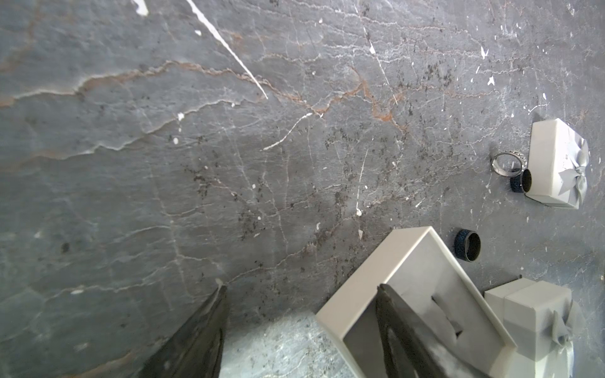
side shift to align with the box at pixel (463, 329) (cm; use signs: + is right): 8.7
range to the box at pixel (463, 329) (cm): 11.4
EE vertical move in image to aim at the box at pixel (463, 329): down
